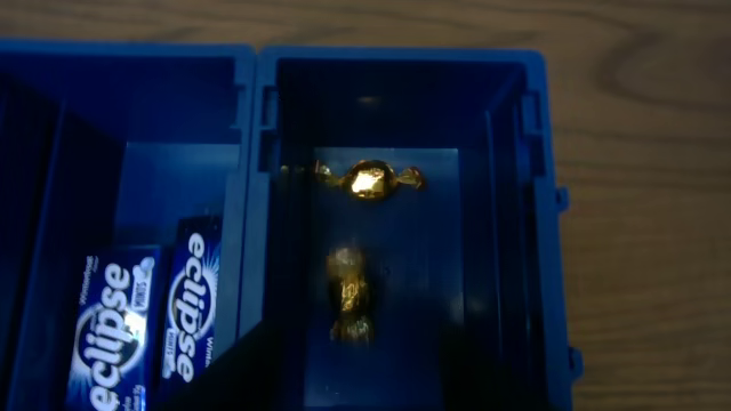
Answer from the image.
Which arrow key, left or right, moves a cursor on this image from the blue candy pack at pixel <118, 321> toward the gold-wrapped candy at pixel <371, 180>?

right

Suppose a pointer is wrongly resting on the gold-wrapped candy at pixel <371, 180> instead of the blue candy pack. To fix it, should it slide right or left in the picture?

left

